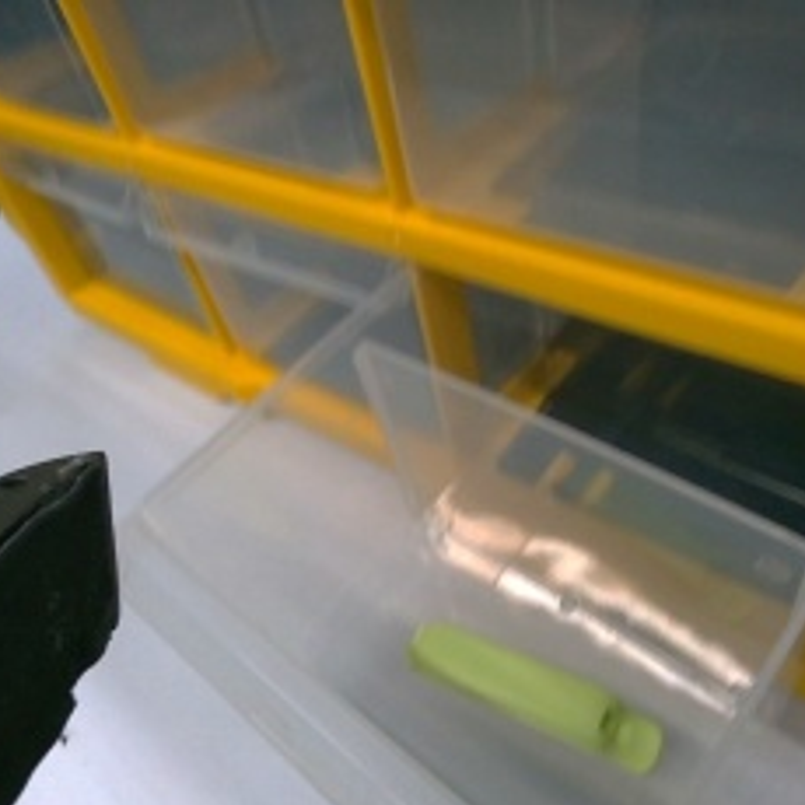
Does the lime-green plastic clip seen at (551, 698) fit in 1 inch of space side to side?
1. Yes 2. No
1.
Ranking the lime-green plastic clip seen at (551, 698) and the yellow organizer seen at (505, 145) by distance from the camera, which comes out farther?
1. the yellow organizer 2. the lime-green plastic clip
2.
